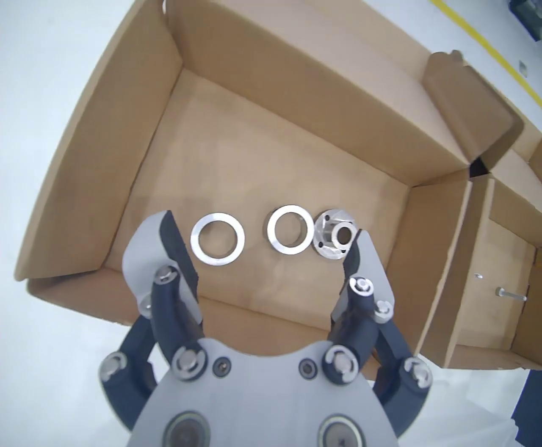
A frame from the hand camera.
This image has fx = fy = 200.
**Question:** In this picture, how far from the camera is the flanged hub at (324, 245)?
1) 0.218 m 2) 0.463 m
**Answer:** 1

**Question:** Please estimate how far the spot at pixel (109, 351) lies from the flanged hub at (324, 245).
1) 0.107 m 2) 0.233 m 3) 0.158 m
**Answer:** 2

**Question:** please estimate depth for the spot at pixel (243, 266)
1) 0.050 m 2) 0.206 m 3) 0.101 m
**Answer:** 2

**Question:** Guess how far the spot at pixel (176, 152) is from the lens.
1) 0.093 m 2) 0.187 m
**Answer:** 2

